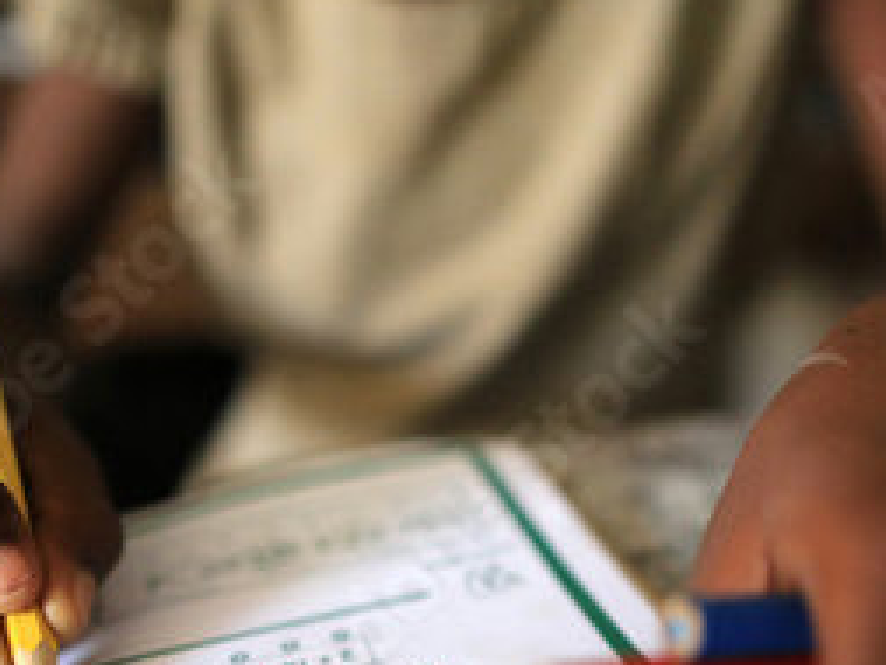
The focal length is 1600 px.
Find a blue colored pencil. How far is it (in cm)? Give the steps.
Pixel: (737, 628)
Endpoints: (667, 628), (810, 628)
Span in the image = 810 − 667 = 143 px
Real span ≈ 2.5 cm
Distance from the camera = focal length × real span ÷ span in the image = 1600 × 2.5 ÷ 143 = 28.0 cm
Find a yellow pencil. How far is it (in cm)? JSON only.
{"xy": [5, 467], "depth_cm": 39.9}
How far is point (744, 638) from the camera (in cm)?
27.8
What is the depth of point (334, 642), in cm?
38.7
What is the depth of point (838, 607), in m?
0.28
